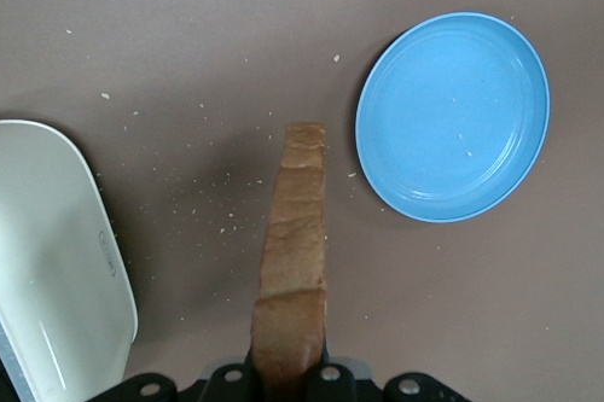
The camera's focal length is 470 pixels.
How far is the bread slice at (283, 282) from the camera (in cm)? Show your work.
True size ≈ 1.8 cm
Edge pixels: (260, 282), (324, 284)
Size in the image = √((324 - 260)² + (284 - 282)²) = 64 px
Distance = focal length × true size / size in the image = 470 × 1.8 / 64 = 13.2 cm
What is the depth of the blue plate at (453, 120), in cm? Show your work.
True size ≈ 19.4 cm
Edge pixels: (453, 13), (453, 220)
Size in the image = 220 - 13 = 207 px
Distance = focal length × true size / size in the image = 470 × 19.4 / 207 = 44.0 cm
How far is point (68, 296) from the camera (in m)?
0.282
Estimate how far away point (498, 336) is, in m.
0.539
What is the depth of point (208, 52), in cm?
39.4
